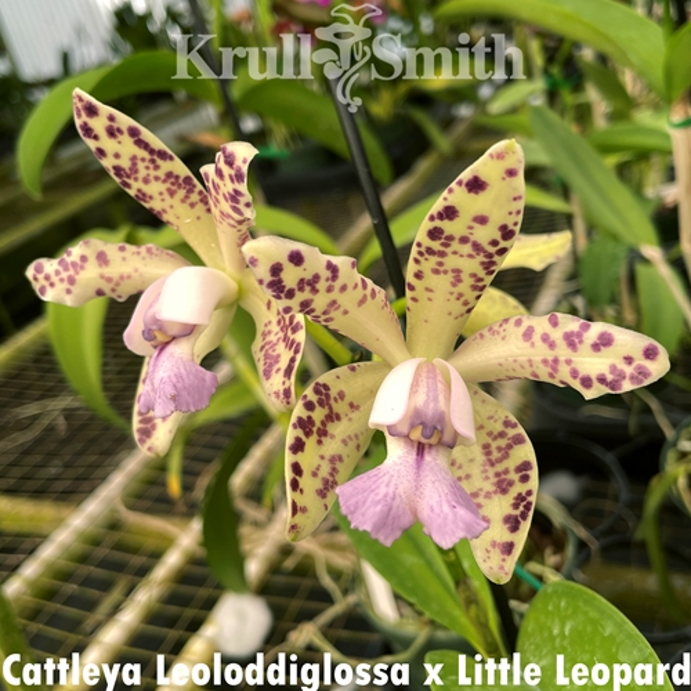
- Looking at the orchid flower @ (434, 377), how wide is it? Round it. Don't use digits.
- nine centimetres
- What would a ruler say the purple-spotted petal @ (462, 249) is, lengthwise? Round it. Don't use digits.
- five centimetres
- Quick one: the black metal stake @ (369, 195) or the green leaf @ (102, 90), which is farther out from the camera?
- the green leaf
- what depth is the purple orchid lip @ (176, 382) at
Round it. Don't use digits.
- twenty-one centimetres
